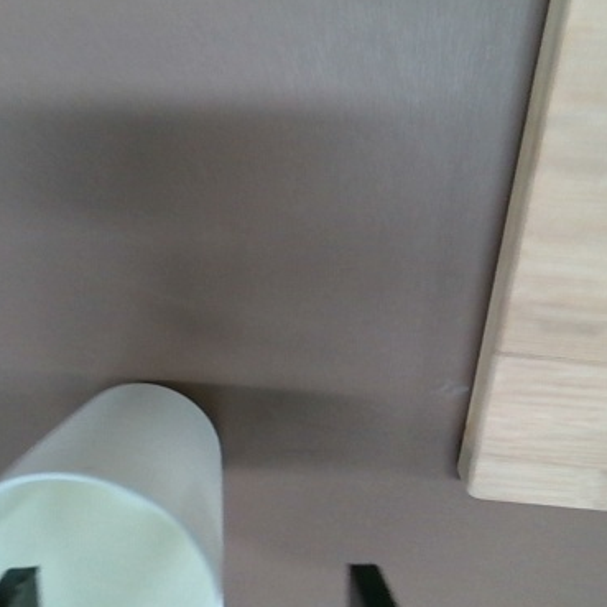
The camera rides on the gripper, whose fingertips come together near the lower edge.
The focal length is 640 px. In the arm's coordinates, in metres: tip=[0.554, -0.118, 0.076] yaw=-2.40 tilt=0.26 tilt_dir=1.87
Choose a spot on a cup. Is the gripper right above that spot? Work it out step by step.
Cup: at (109, 507)
Going straight down, the gripper lands at: (218, 481)
Offset right in the picture ~ -0.041 m
Offset up in the picture ~ -0.018 m
Picture right, in the arm's axes = (cos(yaw), sin(yaw)) = (cos(-2.40), sin(-2.40)) = (-0.737, -0.675)
Picture up, in the arm's axes = (-sin(yaw), cos(yaw)) = (0.675, -0.737)
Move = offset right * picture right + offset up * picture up = -0.041 * (-0.737, -0.675) + (-0.018) * (0.675, -0.737) = (0.018, 0.041) m
Target = tip + move = (0.554, -0.118) + (0.018, 0.041) = (0.572, -0.077) m
Distance to move = sqrt(0.018**2 + 0.041**2) = 0.045 m
Lined up (within 0.02 m)? 0.045 >= 0.02, so no
